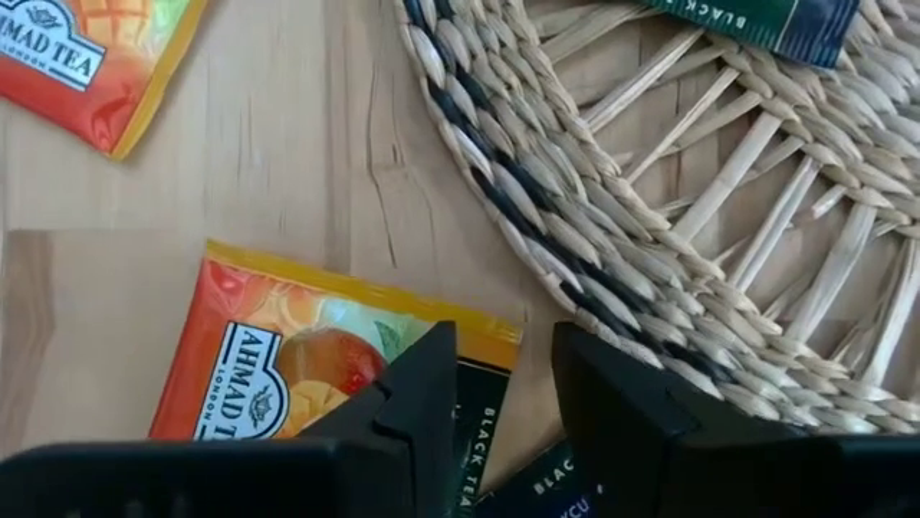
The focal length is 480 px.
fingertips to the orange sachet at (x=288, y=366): 5 centimetres
